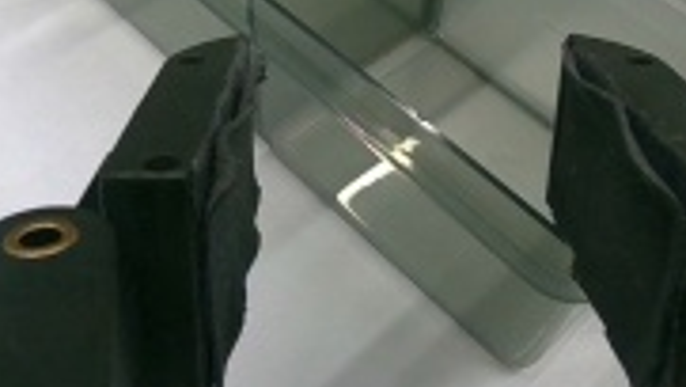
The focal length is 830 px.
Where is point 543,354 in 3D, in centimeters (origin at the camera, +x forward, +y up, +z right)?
(13.9, -2.7, 3.3)

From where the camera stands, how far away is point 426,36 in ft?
0.579

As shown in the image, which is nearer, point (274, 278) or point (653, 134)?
point (653, 134)

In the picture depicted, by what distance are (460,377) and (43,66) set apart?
104 millimetres

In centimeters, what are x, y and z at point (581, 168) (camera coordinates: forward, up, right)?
(9.7, 0.3, 2.8)

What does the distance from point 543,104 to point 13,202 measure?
0.103 metres

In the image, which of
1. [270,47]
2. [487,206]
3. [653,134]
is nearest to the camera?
[653,134]

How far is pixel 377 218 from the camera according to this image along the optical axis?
142 millimetres

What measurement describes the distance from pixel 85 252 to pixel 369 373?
7.2 cm

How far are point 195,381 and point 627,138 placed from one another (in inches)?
2.00

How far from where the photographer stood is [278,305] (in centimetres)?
14.2

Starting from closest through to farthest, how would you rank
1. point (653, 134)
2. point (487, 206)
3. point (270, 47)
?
point (653, 134), point (487, 206), point (270, 47)

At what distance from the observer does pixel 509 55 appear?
0.164 m

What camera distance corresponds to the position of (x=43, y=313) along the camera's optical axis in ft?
0.215

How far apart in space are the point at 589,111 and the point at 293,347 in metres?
0.067

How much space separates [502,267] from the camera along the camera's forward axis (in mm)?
121

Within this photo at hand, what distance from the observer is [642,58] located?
0.317 feet

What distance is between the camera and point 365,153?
0.434 ft

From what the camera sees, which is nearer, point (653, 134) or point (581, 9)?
point (653, 134)

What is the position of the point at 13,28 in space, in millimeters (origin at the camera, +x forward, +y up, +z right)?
(176, 36, -71)

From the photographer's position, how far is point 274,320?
0.140m

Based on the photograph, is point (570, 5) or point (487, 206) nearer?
point (487, 206)
